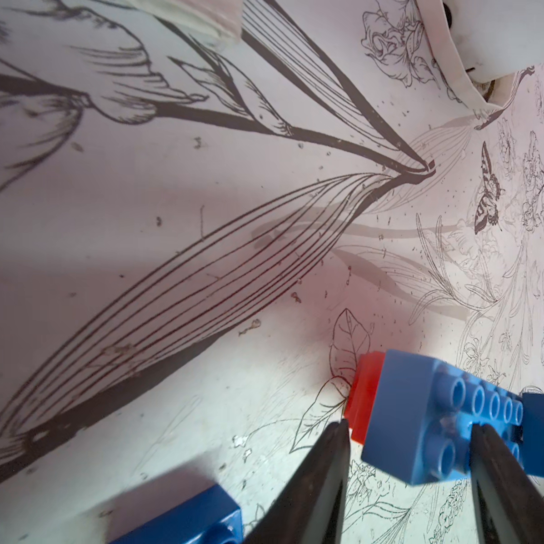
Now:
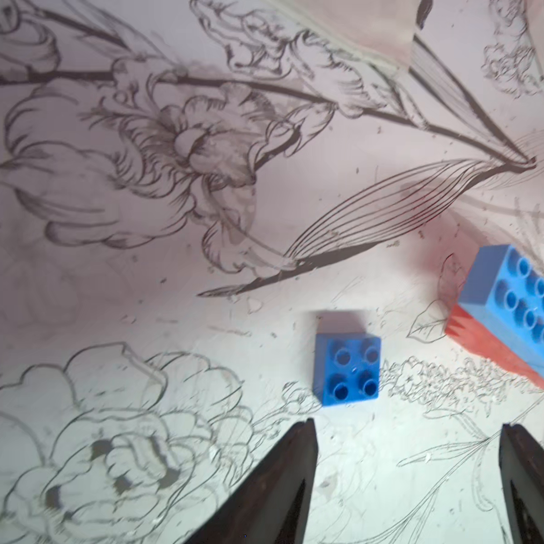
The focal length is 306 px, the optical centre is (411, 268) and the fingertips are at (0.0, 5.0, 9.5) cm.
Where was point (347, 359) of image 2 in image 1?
out of view
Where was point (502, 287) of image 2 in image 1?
[435, 435]
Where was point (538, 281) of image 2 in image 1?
[476, 392]
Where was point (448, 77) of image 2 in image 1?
[315, 54]
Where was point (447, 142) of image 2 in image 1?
[323, 152]
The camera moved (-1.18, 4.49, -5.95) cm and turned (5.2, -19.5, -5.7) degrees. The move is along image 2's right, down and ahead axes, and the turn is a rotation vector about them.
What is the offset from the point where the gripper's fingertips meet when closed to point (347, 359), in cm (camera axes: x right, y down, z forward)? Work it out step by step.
In image 1: out of view, so can't triangulate
Estimated depth ≈ 15.7 cm
Right of the camera ≈ -3.2 cm
Down from the camera ≈ 4.4 cm
From the fingertips = (right, down, depth) - fingertips = (-3.2, 4.4, 15.7) - (0.0, 5.0, 9.5) = (-3.2, -0.6, 6.2) cm
Would closing now pinch that exact spot? no
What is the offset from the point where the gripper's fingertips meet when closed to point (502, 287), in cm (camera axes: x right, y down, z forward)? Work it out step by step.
In image 1: (435, 435)
Lens distortion: small
Corrected for the turn = (435, 435) rotated by (-5.2, 19.5, 5.7) degrees = (530, 497)
Disparity in y = 497 - 287 = 210 px
Pixels from centre = 497 - 268 = 229 px
Depth = (focal length × move down - pixels from centre × move ahead) / disparity = (306 × 4.49 - 229 × (-5.95)) / 210 = (1373.94 - (-1362.55)) / 210 = 2736.49 / 210 = 13.0 cm
Right of the camera = (x - centre x) × depth / focal length = (502 - 411) × 13.0 / 306 = 3.9 cm
Down from the camera = (y - centre y) × depth / focal length = (287 - 268) × 13.0 / 306 = 0.8 cm
From the fingertips = (right, down, depth) - fingertips = (3.9, 0.8, 13.0) - (0.0, 5.0, 9.5) = (3.9, -4.2, 3.5) cm
Would closing now pinch that exact spot? no
